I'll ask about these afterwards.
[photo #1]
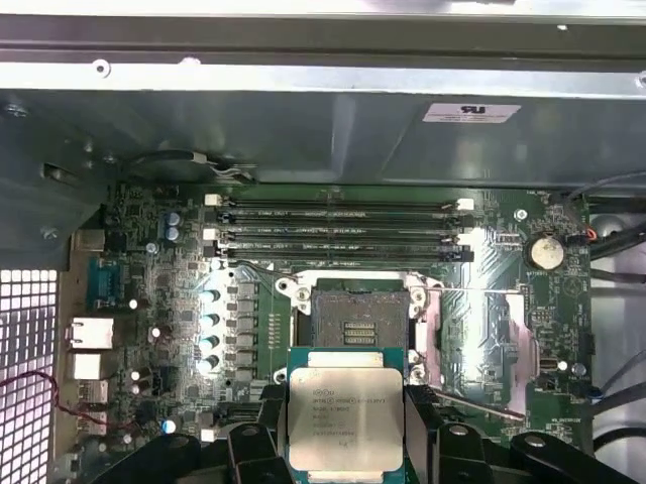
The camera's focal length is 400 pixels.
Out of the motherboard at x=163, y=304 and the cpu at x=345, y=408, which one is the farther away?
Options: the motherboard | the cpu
the motherboard
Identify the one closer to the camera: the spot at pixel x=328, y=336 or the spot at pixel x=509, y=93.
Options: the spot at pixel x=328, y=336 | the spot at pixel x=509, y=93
the spot at pixel x=509, y=93
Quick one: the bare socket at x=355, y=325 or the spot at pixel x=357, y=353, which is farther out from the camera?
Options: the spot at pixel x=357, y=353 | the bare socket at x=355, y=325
the bare socket at x=355, y=325
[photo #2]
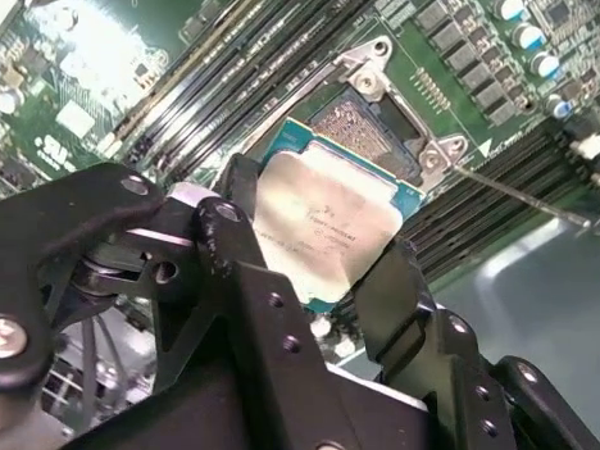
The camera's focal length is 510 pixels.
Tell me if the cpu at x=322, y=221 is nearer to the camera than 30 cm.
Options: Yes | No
Yes
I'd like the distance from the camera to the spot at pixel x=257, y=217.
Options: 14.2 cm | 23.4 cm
14.2 cm
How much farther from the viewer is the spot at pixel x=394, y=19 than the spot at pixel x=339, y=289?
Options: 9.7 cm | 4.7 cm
4.7 cm
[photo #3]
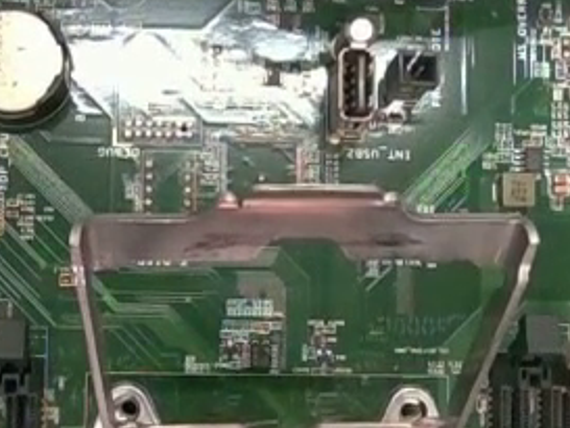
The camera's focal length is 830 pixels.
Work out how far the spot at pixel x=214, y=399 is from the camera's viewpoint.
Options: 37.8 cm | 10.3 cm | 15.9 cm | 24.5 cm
15.9 cm
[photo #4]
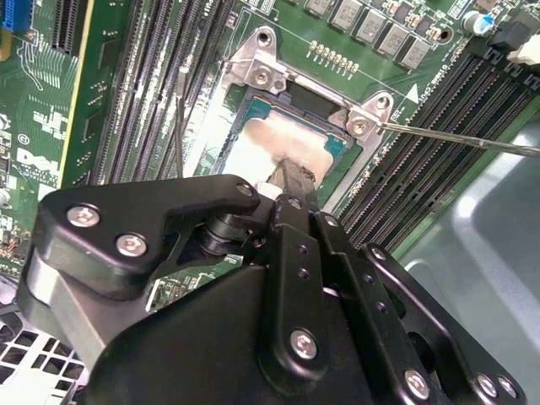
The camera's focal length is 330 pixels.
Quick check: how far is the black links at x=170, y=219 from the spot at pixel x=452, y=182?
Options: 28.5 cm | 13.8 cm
13.8 cm
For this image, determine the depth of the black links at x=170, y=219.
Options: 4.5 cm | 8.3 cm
8.3 cm
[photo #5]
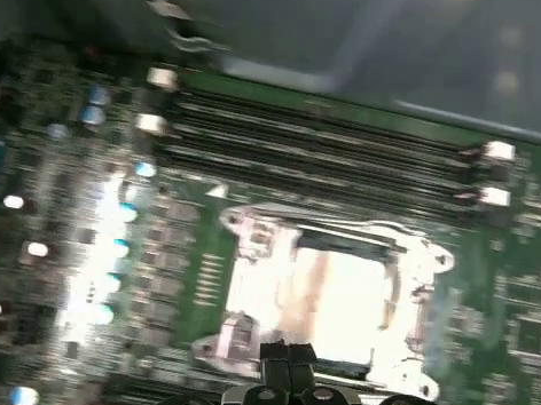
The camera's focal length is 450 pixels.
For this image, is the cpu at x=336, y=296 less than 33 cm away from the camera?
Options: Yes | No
Yes
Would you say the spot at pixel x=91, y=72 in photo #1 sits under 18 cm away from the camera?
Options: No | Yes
Yes
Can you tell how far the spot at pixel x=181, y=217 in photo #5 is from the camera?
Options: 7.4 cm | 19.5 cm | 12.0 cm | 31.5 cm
19.5 cm
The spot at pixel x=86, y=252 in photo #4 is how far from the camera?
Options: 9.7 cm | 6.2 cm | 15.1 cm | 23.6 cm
6.2 cm
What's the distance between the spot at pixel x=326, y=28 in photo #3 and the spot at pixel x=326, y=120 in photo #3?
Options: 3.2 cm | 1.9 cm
1.9 cm
